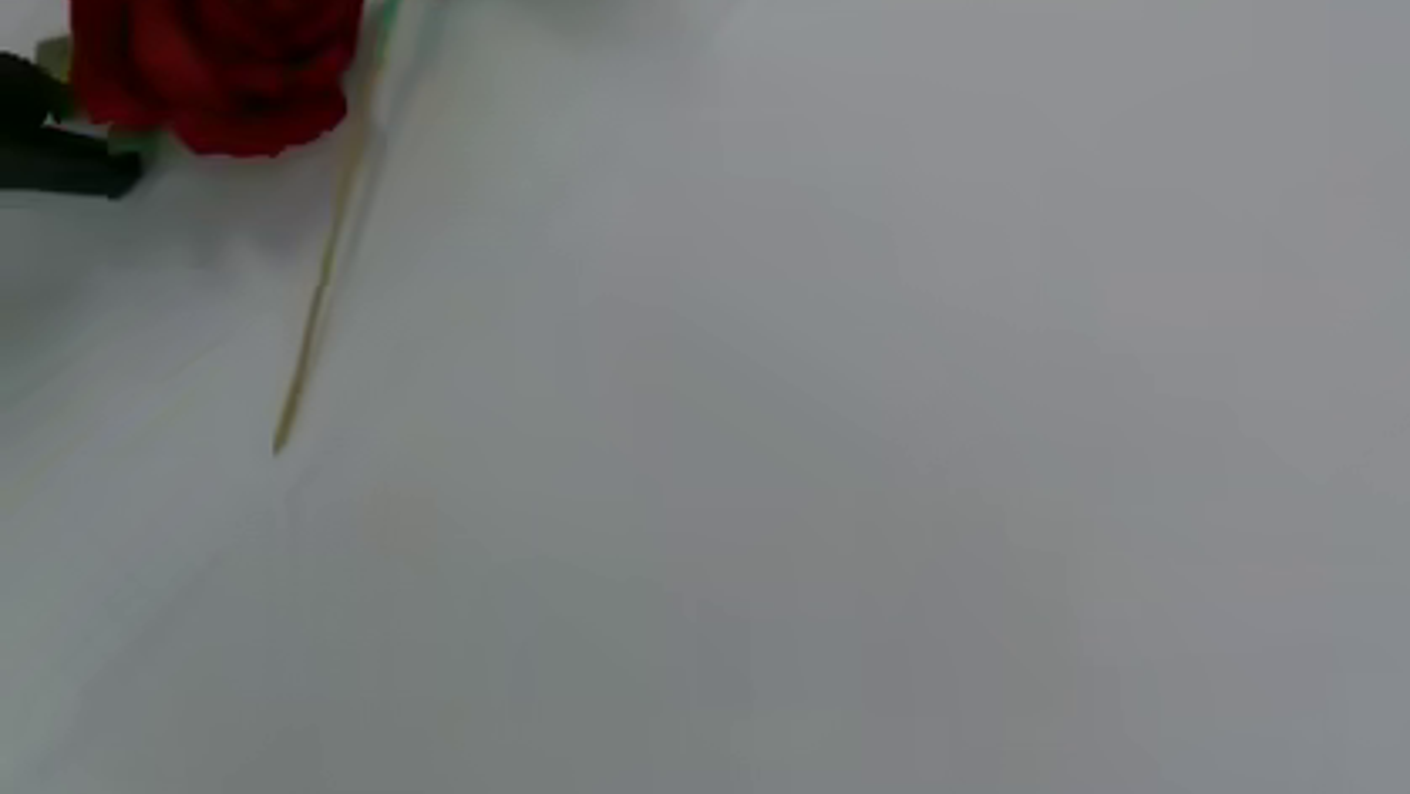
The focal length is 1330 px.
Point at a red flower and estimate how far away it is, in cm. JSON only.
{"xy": [220, 28], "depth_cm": 38.5}
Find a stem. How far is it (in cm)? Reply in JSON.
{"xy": [355, 156], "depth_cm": 42.8}
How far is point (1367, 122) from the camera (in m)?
0.313
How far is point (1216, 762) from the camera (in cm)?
28.6
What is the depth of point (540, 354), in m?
0.380
